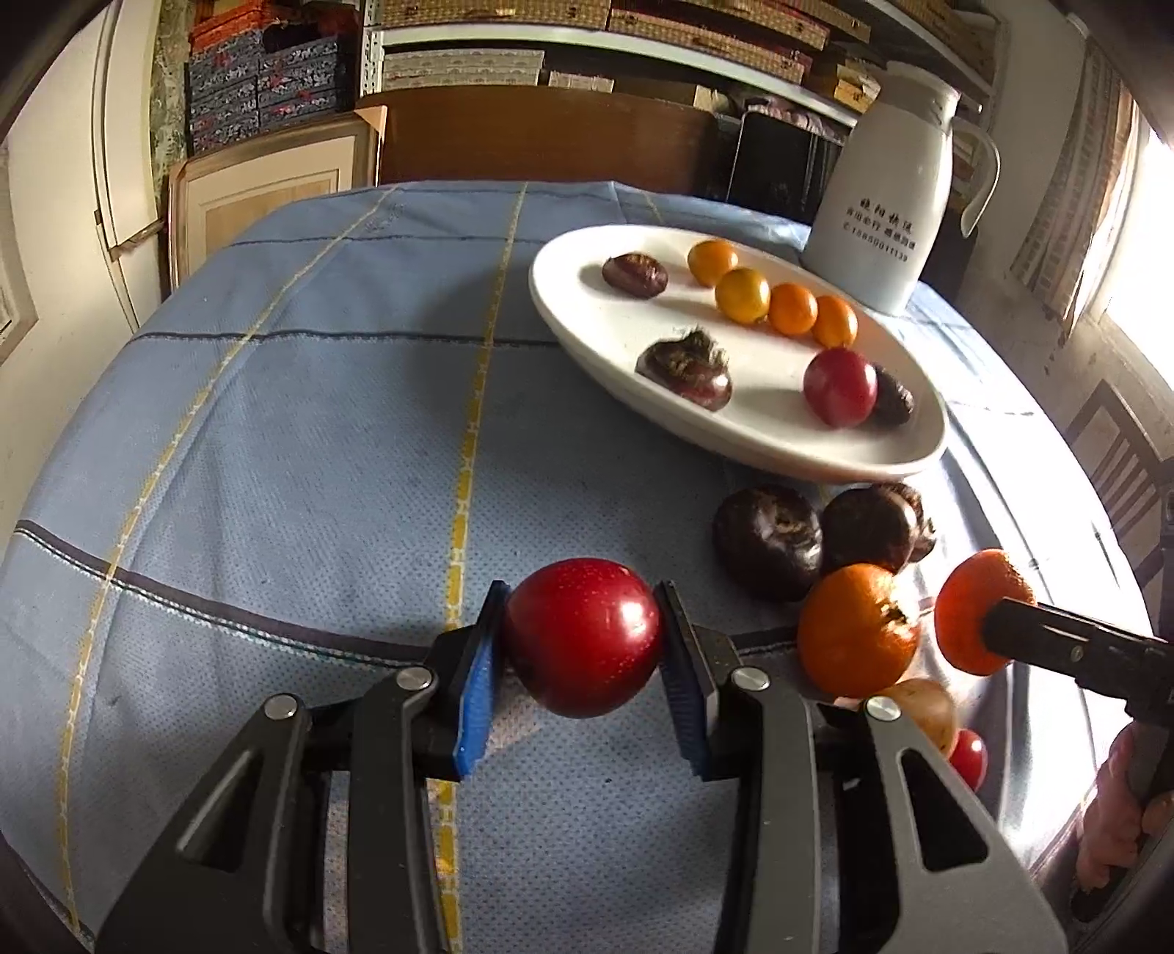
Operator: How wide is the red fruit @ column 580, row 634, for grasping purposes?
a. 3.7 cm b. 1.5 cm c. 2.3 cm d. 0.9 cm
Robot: a
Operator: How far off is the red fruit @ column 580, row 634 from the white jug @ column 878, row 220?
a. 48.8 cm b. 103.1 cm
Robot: a
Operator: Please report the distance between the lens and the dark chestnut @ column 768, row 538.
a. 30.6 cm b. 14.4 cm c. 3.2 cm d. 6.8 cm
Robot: b
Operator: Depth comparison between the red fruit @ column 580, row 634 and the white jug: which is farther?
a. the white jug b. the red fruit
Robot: a
